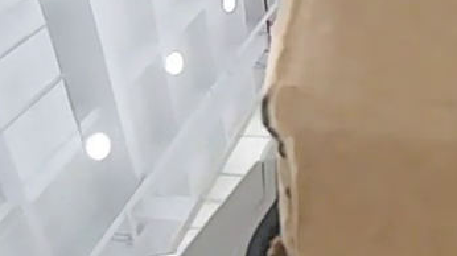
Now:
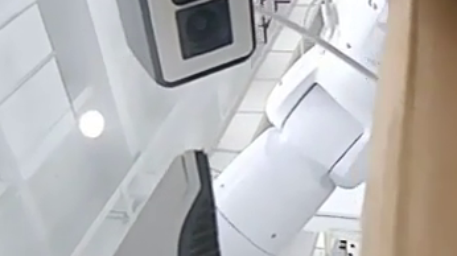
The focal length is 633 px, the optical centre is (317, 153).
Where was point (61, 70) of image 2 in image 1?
[69, 93]
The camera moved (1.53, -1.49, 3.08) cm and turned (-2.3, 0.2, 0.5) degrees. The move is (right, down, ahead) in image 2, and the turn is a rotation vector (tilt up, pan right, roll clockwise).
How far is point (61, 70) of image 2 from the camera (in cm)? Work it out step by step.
In image 1: (69, 93)
Lens distortion: small
With the camera's turn undone = (69, 93) rotated by (2.3, -0.2, -0.5) degrees = (65, 69)
Disparity in x = 65 - 61 = 4 px, too small to triangulate
Depth by eye ≈ 480.3 cm
